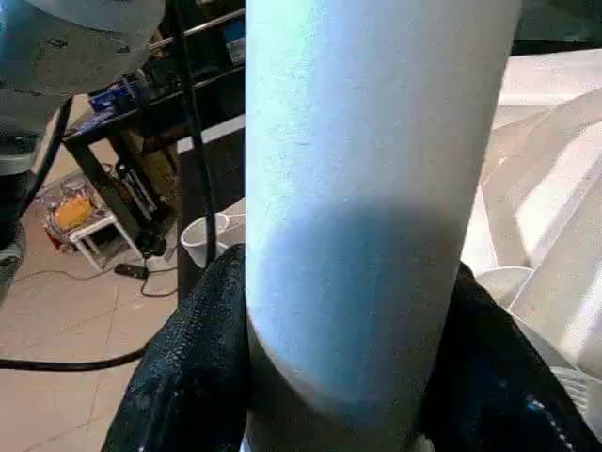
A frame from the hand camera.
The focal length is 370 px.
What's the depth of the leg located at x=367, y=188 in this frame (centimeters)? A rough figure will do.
The camera is 6 cm from the leg located at x=367, y=188.
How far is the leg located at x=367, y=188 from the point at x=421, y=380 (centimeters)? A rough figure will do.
It's about 5 cm.
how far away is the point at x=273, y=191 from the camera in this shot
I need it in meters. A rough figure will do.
Estimated at 0.06 m.
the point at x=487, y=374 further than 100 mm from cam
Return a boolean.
False
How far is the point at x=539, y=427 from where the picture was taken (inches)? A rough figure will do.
The depth is 2 in.
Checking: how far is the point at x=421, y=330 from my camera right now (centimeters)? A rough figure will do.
The point at x=421, y=330 sits about 7 cm away.
